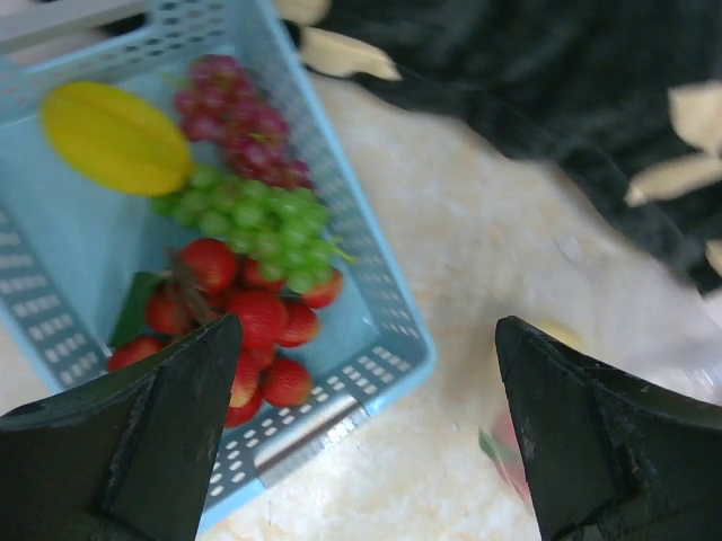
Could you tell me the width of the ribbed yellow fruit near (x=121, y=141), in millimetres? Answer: Maybe 60 mm.
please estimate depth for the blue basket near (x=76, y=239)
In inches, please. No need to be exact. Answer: 12 in from the camera.
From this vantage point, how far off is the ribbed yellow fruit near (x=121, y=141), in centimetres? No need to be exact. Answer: 27 cm or so.
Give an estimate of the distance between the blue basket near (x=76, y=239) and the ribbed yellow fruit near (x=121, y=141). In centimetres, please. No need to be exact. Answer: 8 cm or so.
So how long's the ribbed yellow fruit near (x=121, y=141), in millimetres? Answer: About 100 mm, I think.
